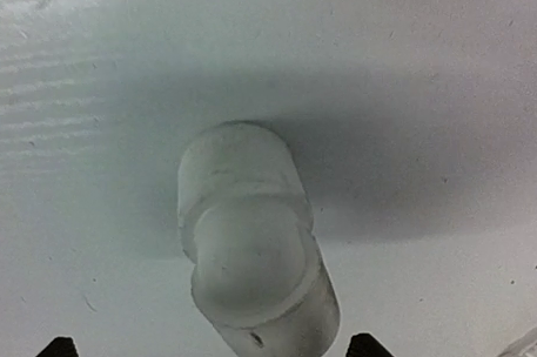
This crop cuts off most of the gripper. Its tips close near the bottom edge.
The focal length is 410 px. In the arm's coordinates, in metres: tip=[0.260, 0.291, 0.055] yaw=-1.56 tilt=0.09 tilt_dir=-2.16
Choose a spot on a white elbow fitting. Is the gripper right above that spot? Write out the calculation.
White elbow fitting: pixel (252, 253)
Spot straight below the gripper: (207, 222)
Gap right in the image ≈ 0.007 m
Gap up in the image ≈ 0.028 m (measured parallel to the ground, though from here the point appears below the landing spot)
Image right, in the arm's axes = (cos(yaw), sin(yaw)) = (cos(-1.56), sin(-1.56)) = (0.011, -1.000)
Image up, in the arm's axes = (-sin(yaw), cos(yaw)) = (1.000, 0.011)
Move = gap right × image right + gap up × image up = 0.007 × (0.011, -1.000) + 0.028 × (1.000, 0.011) = (0.028, -0.007) m
New position = tip + move = (0.260, 0.291) + (0.028, -0.007) = (0.288, 0.284) m
Length of the move = √(0.028² + (-0.007)²) = 0.029 m
Lined up (within 0.02 m)? 0.029 ≥ 0.02, so no
